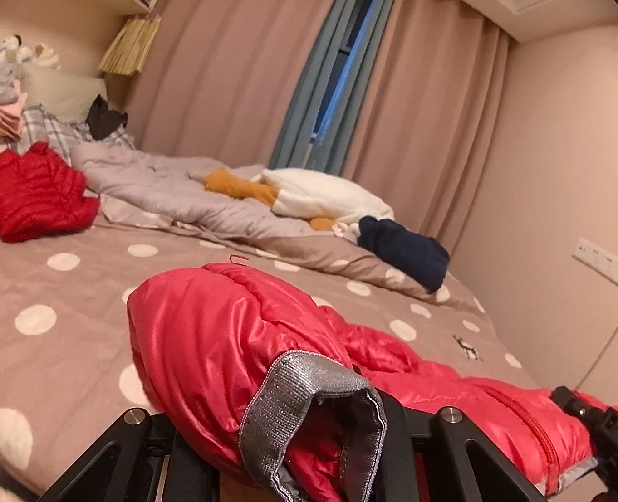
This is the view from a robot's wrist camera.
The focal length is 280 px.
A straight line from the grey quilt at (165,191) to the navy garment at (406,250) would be 767 mm long.
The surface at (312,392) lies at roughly 57 mm from the camera.
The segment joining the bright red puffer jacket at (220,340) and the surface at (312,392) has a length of 30 mm.
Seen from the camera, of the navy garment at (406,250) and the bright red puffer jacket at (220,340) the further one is the navy garment.
